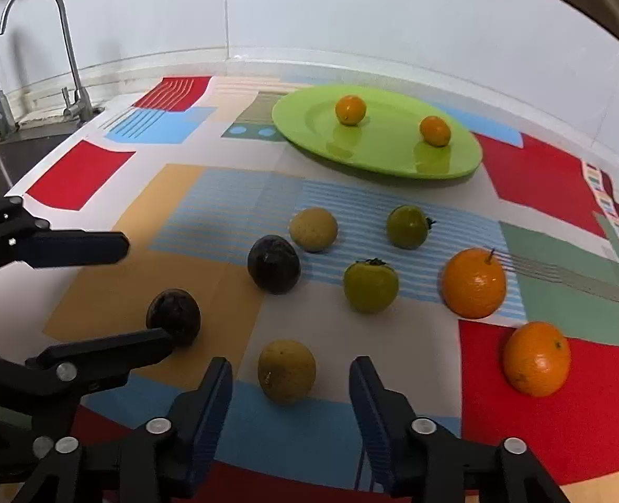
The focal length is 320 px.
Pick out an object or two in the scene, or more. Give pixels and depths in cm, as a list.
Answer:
- yellow fruit [287,372]: 12.1 cm
- tap [74,72]: 32.9 cm

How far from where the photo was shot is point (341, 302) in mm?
174

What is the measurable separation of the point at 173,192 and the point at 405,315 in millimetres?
189

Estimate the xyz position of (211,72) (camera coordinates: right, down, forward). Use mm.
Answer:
(-139, -265, 404)

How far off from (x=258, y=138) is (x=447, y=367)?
25.7 cm

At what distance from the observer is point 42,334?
139mm

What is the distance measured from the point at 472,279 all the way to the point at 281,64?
378 mm

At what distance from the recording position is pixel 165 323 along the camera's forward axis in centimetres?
13.5

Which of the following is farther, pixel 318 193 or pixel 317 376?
pixel 318 193

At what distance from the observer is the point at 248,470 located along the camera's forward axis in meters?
0.110

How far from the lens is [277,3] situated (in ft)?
1.095

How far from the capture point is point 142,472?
49 mm

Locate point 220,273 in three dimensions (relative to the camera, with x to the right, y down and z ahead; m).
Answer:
(-0.051, 0.012, 0.181)

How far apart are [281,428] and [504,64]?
0.485 m

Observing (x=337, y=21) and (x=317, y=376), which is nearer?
(x=317, y=376)

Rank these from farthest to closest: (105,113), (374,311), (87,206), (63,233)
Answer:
(105,113)
(87,206)
(374,311)
(63,233)

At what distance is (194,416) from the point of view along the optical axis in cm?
7.3

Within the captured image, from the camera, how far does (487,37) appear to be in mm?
309
